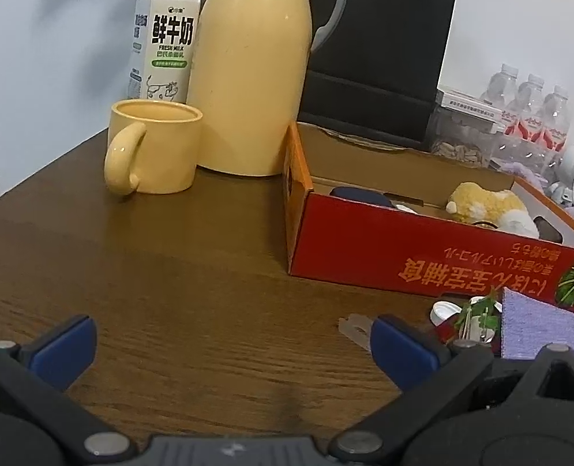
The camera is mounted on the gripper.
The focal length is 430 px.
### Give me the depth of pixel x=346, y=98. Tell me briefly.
In camera coordinates, pixel x=346, y=98 has a depth of 0.608 metres.

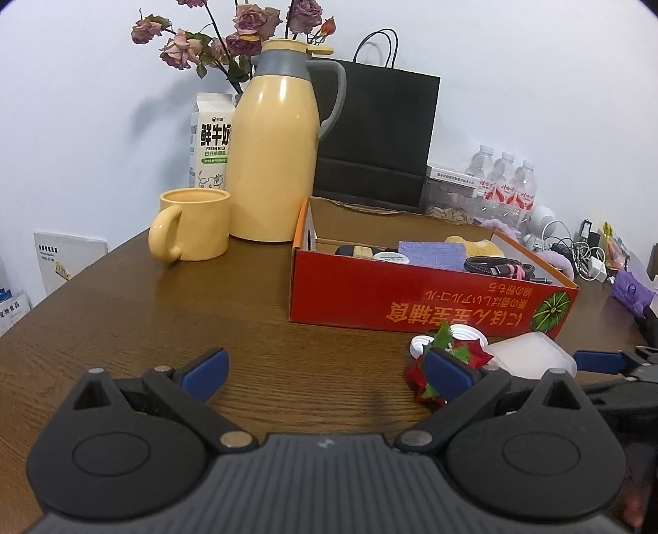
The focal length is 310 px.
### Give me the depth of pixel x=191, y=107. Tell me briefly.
In camera coordinates, pixel x=191, y=107 has a depth of 0.596 metres.

